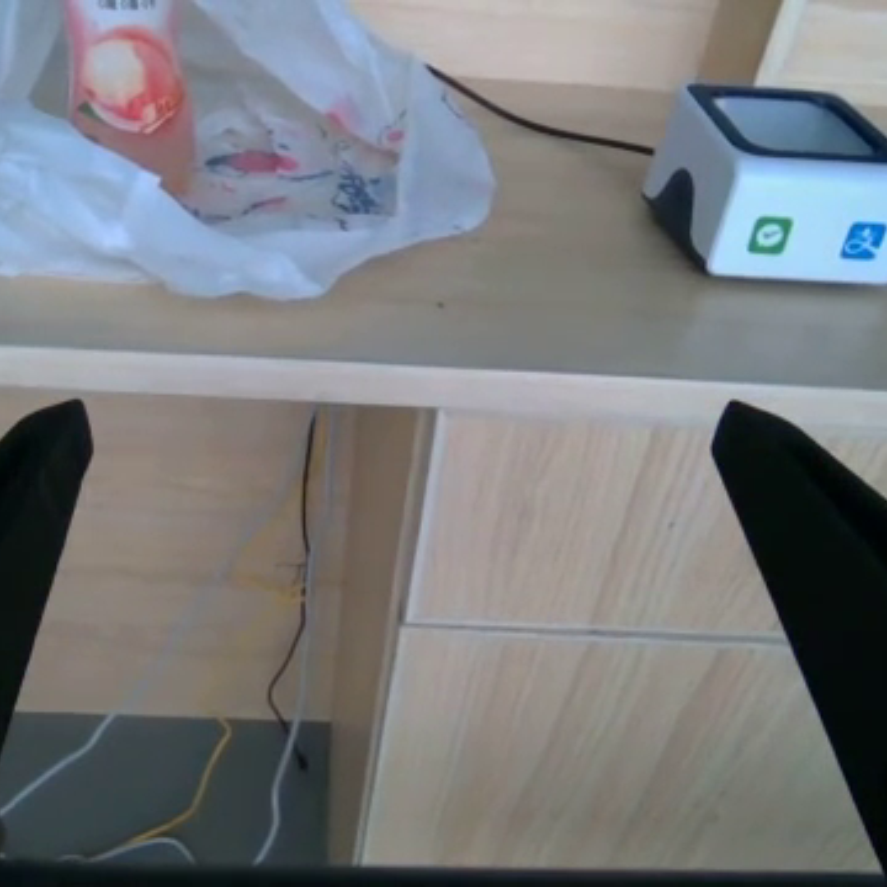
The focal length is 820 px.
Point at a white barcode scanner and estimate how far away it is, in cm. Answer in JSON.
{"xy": [784, 193], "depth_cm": 37.9}
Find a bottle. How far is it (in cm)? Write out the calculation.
Location: (129, 82)
Endpoints: (69, 102), (185, 94)
Apparent size = sqrt((185 - 69)^2 + (102 - 94)^2) = 116 px
True size: about 5.8 cm
Depth = focal length * true size / apparent size = 820 * 5.8 / 116 = 41.0 cm
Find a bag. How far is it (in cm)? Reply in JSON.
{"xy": [341, 156], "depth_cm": 49.4}
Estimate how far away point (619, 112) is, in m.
0.66
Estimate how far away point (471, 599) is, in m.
0.41
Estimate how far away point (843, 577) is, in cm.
9.8
